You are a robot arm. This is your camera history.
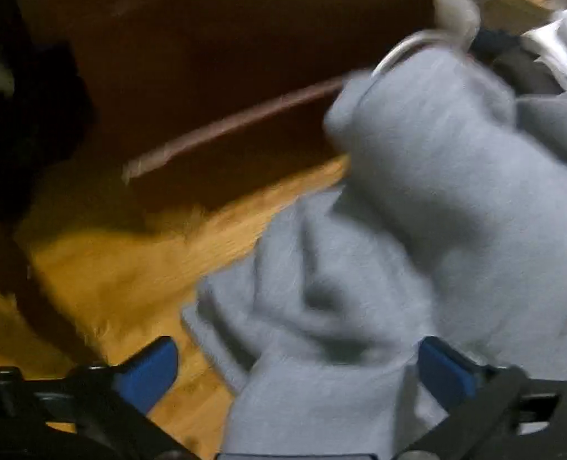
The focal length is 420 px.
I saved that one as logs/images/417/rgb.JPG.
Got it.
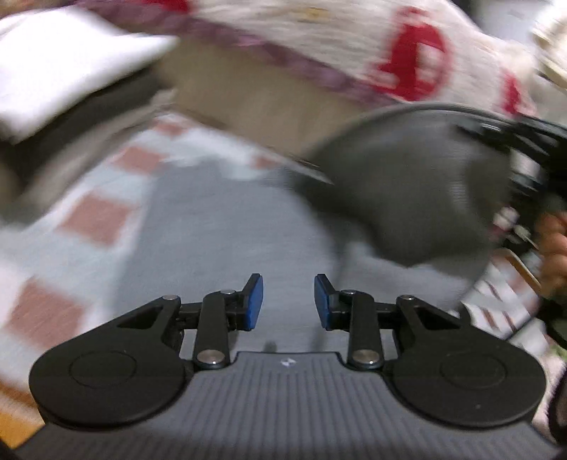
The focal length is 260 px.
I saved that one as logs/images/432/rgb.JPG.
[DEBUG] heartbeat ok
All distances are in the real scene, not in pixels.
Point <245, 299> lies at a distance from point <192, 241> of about 7 inches.
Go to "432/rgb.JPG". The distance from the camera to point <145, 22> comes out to 14 inches.
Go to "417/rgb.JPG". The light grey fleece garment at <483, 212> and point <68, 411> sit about 7 inches from each other.
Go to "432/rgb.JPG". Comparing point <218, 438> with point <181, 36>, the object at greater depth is point <181, 36>.
